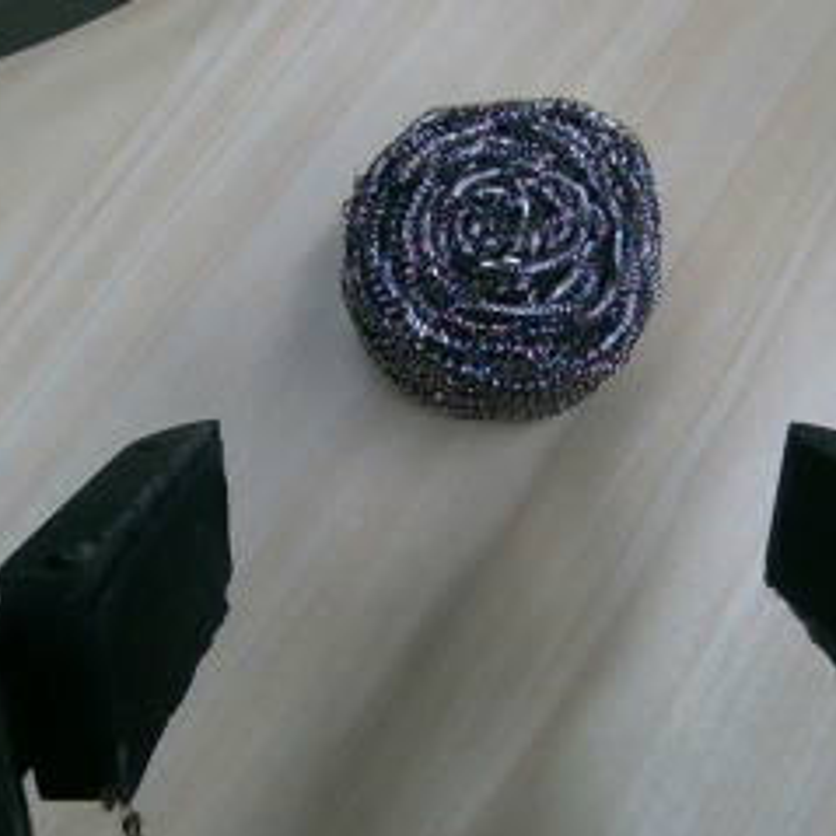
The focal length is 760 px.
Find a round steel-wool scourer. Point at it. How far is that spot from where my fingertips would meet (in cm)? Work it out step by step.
Where the fingertips would meet: at (498, 470), depth ≈ 11.4 cm
Round steel-wool scourer: at (501, 208), depth ≈ 12.7 cm
Forward = object depth - fingertip depth = 12.7 - 11.4 = 1.3 cm
Right of the fingertips ≈ 0.2 cm
Down from the fingertips ≈ -4.3 cm
Straight-line distance = sqrt(forward^2 + right^2 + down^2) = sqrt(1.3^2 + 0.2^2 + (-4.3)^2) = 4.5 cm
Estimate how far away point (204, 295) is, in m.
0.17
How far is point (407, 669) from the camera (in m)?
0.15
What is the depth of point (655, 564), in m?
0.15
